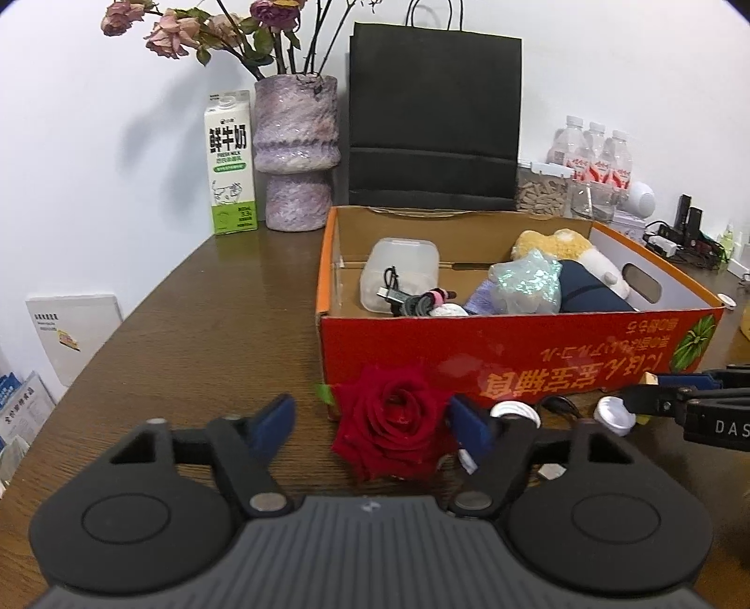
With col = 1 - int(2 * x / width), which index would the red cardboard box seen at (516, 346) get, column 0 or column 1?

Column 0.

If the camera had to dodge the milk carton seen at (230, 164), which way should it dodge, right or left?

Right.

